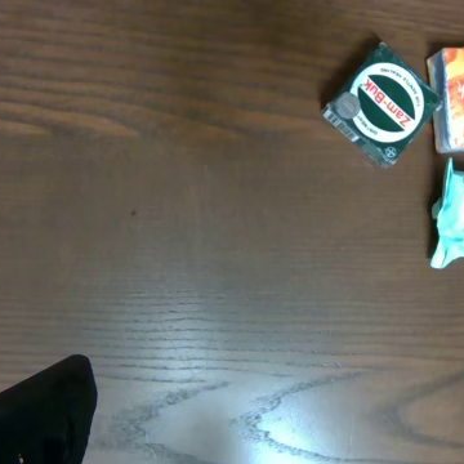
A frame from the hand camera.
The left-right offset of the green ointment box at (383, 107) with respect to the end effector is 6.4 centimetres to the right.
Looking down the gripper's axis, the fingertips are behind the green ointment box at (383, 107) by 23.3 centimetres.
